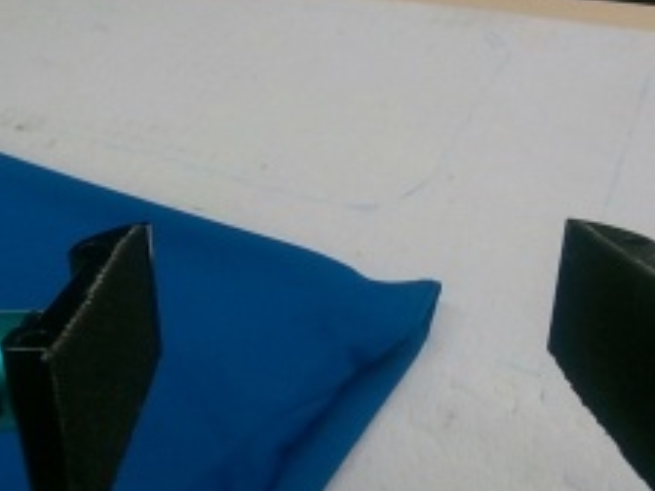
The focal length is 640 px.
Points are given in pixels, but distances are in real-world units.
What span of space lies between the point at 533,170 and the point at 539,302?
7.7 centimetres

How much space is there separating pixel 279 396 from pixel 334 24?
28.0 centimetres

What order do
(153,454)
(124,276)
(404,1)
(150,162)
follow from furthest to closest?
1. (404,1)
2. (150,162)
3. (153,454)
4. (124,276)

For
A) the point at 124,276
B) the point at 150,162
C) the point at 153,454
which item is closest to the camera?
the point at 124,276

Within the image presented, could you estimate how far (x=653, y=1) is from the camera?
894 millimetres

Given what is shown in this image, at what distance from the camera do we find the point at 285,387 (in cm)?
20.3

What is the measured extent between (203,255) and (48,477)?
0.181 metres

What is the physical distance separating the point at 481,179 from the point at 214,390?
148 mm

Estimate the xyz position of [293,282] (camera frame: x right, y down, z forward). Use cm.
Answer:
(-1.3, 1.4, 23.3)

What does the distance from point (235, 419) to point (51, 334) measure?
13.3 cm

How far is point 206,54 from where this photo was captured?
1.302 ft

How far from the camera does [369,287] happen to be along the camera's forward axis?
22.9 centimetres

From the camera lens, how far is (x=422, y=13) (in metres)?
0.407

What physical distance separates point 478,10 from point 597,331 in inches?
13.83

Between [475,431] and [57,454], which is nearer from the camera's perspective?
[57,454]

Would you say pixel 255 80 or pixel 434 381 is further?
pixel 255 80

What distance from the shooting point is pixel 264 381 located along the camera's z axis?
20.6 centimetres

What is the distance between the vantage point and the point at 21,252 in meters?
0.265

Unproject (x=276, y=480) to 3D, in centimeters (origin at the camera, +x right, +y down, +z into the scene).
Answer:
(-1.5, 6.8, 18.2)

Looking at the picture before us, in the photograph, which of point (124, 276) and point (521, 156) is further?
point (521, 156)

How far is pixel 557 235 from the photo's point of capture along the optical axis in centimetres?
25.2

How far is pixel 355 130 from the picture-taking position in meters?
0.318

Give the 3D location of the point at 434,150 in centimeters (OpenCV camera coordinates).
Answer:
(4.9, -4.4, 29.9)
